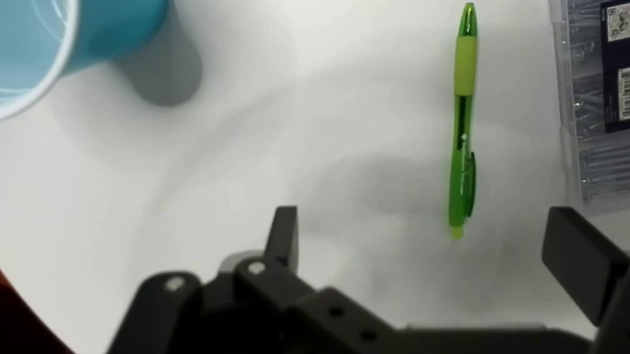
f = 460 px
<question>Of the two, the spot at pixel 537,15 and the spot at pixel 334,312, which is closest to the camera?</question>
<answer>The spot at pixel 334,312</answer>
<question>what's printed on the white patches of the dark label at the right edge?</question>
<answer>black code markings, like a qr code and barcode</answer>
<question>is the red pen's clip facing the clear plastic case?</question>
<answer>the pen is green, not red, but yes</answer>
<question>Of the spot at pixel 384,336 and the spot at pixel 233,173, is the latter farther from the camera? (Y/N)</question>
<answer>Y</answer>
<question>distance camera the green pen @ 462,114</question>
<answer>0.249 metres</answer>
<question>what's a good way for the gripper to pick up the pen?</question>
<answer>pinch across the middle of its barrel</answer>
